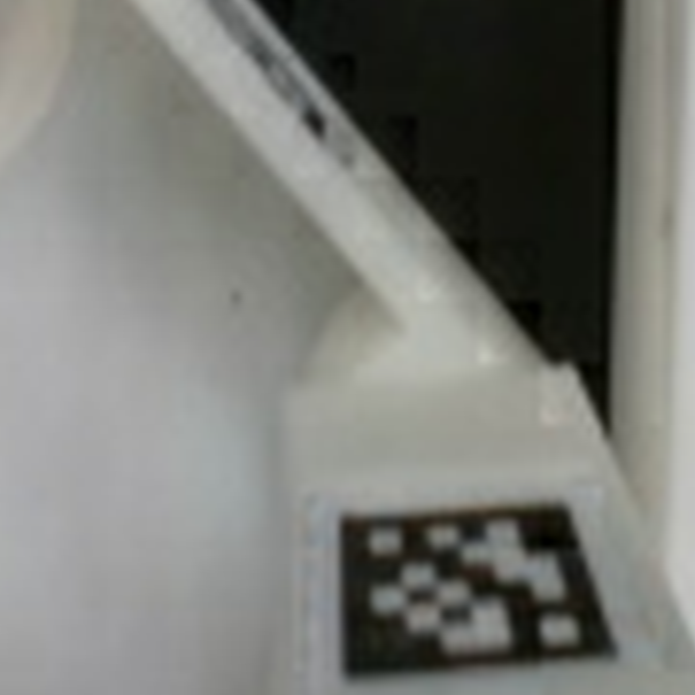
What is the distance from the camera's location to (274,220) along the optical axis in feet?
0.505

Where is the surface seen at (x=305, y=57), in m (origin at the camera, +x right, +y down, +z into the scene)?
(-0.005, -0.020, 0.153)

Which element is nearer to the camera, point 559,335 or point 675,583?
point 675,583

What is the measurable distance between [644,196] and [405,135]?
1.23 inches

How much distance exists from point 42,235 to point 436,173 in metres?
0.049

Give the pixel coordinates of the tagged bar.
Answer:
(498, 660)

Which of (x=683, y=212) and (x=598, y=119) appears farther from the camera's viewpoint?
(x=598, y=119)

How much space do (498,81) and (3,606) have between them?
7.4 cm

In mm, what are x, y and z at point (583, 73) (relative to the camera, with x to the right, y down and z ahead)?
(30, -20, 154)

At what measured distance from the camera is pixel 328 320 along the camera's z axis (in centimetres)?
15.5

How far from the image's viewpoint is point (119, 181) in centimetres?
15.4

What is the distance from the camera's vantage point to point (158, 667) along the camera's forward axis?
0.161m

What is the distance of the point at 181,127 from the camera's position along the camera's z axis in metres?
0.153

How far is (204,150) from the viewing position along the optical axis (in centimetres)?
15.3

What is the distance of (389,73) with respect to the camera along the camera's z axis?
15.3cm

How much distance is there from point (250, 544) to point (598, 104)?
5.5 cm

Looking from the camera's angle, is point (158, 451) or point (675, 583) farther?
point (158, 451)

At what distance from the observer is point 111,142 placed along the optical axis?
0.502ft
